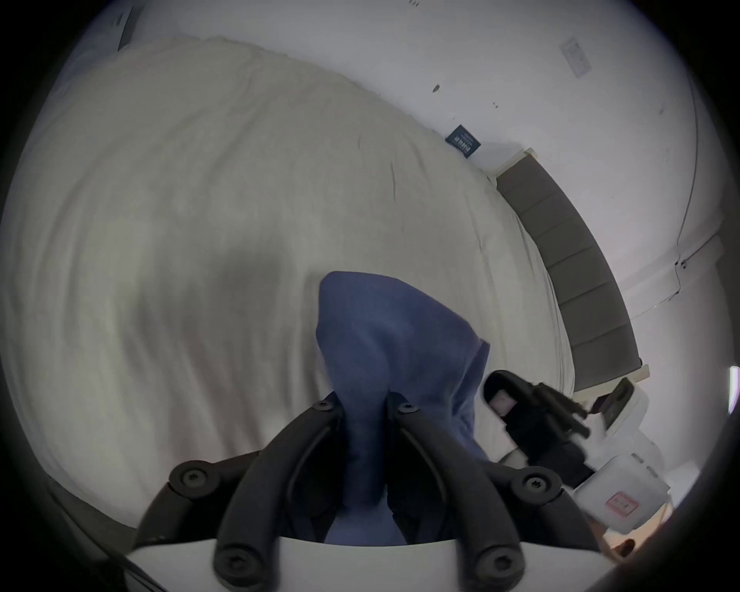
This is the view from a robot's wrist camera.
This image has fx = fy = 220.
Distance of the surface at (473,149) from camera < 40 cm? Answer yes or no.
no
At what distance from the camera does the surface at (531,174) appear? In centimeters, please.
79.9 cm
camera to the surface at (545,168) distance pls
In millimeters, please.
943 mm
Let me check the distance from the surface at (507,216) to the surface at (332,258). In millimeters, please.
826 mm
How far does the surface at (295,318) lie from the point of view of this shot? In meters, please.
0.153 m
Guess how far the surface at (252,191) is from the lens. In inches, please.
6.5 in
